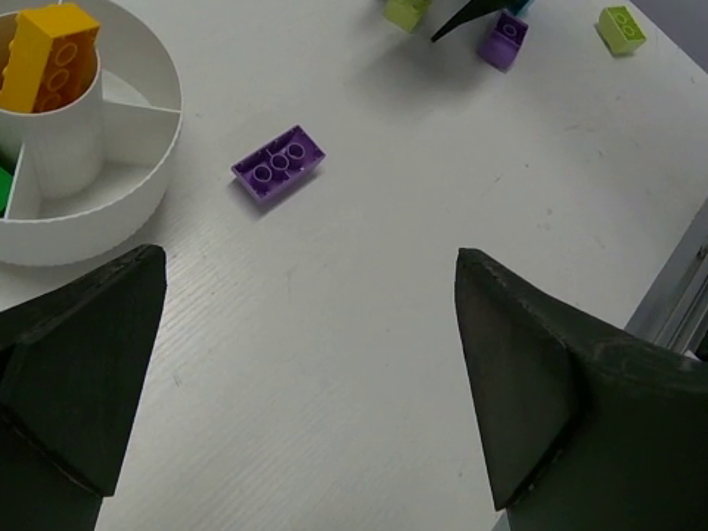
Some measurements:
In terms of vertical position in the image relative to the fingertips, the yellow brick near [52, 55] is further up.
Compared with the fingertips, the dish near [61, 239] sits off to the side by 13.2 centimeters left.
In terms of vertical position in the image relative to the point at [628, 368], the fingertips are further up.
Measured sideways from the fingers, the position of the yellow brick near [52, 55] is 12.3 centimeters left.
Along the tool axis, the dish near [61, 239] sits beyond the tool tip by 8.6 centimeters.
